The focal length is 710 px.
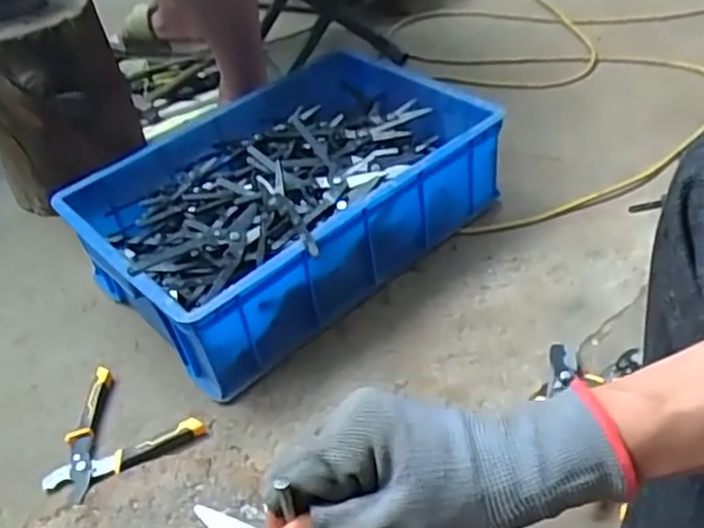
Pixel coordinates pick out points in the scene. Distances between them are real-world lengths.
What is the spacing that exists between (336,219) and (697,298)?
1.642 ft

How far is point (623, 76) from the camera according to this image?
1.229 meters

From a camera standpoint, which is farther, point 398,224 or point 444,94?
point 444,94

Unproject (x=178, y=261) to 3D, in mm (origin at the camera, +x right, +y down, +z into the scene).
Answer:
(-205, -3, 837)

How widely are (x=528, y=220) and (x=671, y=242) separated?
2.043 feet

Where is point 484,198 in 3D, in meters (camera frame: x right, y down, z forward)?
(0.184, -0.091, 0.982)

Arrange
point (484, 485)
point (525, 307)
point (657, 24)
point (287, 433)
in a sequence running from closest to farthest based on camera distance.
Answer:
1. point (484, 485)
2. point (287, 433)
3. point (525, 307)
4. point (657, 24)

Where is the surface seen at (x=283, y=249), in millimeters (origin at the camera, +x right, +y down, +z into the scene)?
(-78, -17, 806)

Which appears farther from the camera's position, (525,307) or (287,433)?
(525,307)

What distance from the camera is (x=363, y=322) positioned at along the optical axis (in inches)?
35.00

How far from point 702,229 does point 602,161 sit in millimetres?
763

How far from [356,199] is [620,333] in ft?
1.136

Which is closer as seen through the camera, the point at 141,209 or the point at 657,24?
the point at 141,209

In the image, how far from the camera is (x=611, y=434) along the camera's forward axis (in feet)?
0.918

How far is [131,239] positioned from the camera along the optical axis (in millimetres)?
939

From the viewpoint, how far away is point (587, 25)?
1360 mm

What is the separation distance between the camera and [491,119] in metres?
0.924

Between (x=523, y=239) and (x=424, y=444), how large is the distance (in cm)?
74.1

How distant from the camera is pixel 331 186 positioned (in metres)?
0.882

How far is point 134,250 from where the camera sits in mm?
942

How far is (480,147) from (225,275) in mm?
370

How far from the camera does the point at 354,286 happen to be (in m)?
0.893

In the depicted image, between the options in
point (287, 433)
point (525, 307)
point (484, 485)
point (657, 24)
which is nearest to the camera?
point (484, 485)
